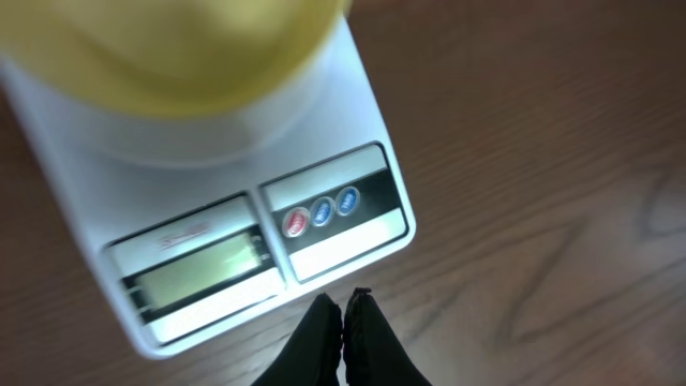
To grasp the display seen at (212,266), the gripper must open about 1.8 centimeters.
